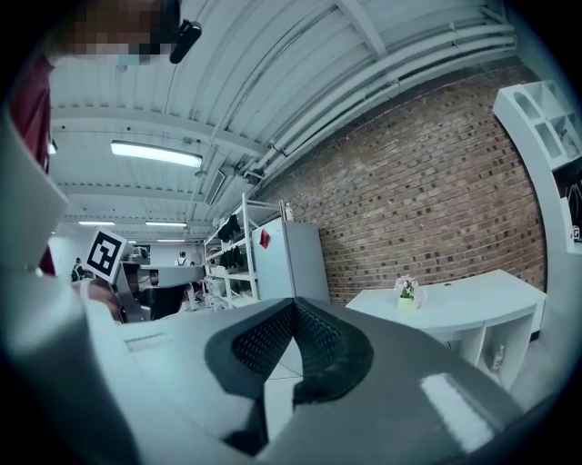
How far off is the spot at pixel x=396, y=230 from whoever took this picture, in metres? 0.970
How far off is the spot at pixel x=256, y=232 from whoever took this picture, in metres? 1.366
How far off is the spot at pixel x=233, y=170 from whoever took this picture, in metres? 2.120
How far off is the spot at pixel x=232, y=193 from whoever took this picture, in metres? 2.566
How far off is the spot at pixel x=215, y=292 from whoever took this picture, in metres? 2.336
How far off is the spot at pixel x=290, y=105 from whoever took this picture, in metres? 1.306
